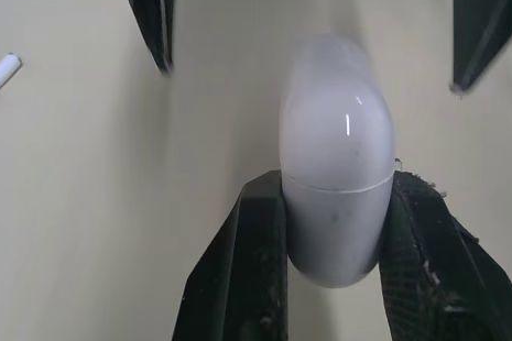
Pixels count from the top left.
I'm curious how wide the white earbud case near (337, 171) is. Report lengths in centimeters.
2.0 cm.
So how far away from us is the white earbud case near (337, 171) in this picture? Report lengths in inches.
2.7 in.
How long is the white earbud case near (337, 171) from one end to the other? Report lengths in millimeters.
51 mm.
